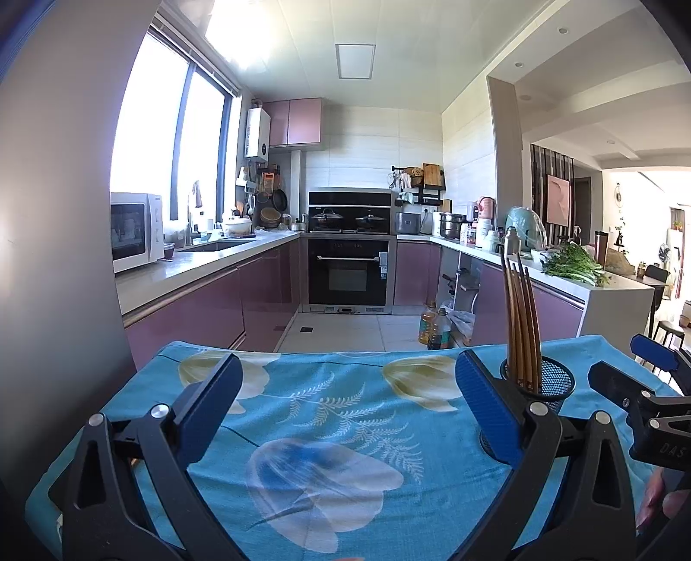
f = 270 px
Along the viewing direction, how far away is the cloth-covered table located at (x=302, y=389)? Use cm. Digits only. 33.9
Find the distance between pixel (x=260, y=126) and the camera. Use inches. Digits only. 87.2
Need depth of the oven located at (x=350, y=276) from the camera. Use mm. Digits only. 2560
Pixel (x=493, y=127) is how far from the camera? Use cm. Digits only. 156.4
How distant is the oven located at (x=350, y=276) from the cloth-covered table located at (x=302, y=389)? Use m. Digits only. 2.230
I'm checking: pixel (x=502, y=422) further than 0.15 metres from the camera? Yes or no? No
